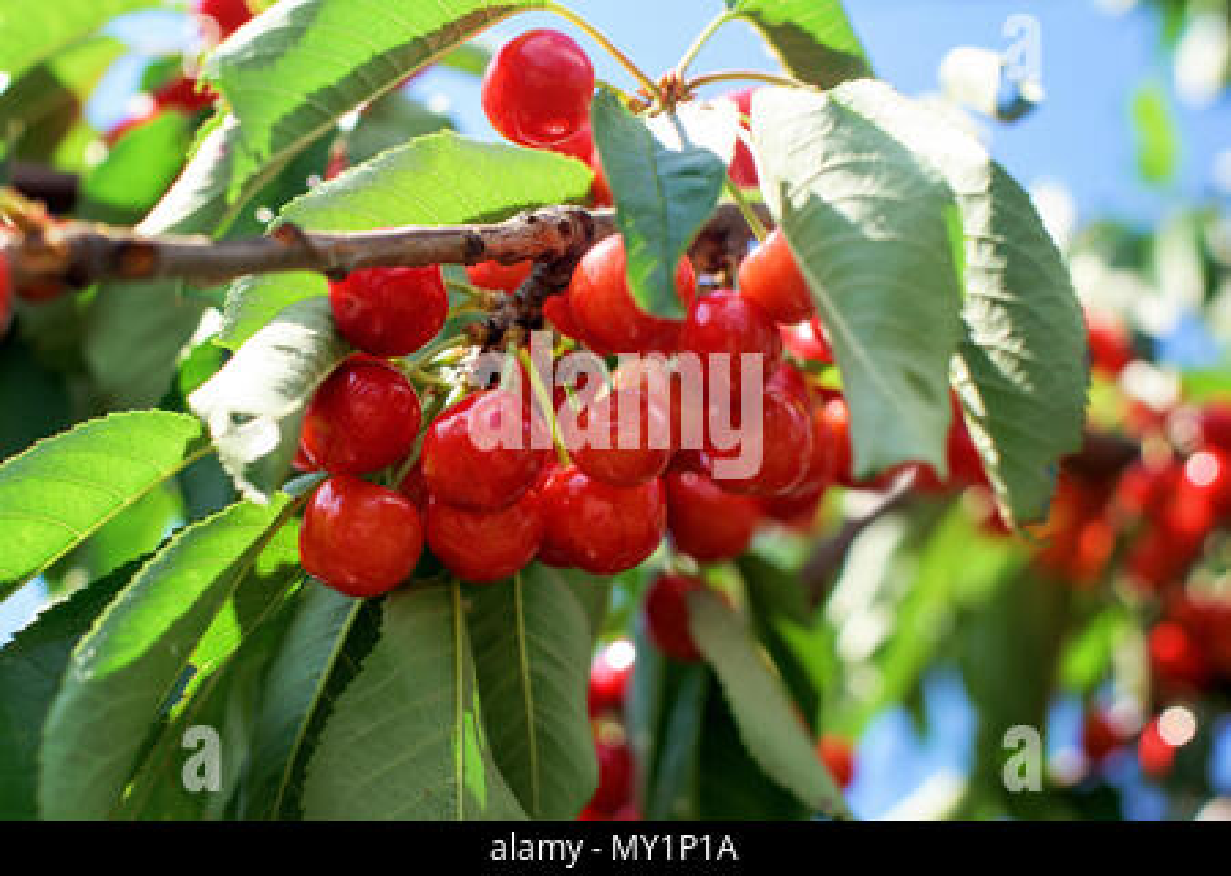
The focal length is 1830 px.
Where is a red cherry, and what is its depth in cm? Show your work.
Location: (600, 521)
Opposite edges: (543, 516), (666, 529)
Size in the image = sqrt((666 - 543)**2 + (529 - 516)**2) = 124 px
Physical size ~ 2.2 cm
Distance = focal length * physical size / size in the image = 1830 * 2.2 / 124 = 32.5 cm
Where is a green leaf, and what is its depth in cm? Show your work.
Location: (1002, 307)
Opposite edges: (931, 110), (1046, 510)
Size in the image = sqrt((1046 - 931)**2 + (510 - 110)**2) = 416 px
Physical size ~ 6.9 cm
Distance = focal length * physical size / size in the image = 1830 * 6.9 / 416 = 30.4 cm
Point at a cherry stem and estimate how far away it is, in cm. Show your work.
Location: (745, 78)
Opposite edges: (690, 80), (811, 86)
Size in the image = sqrt((811 - 690)**2 + (86 - 80)**2) = 121 px
Physical size ~ 2.4 cm
Distance = focal length * physical size / size in the image = 1830 * 2.4 / 121 = 36.3 cm
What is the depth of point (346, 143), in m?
0.45
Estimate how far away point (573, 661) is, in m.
0.37
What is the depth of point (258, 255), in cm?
25.9
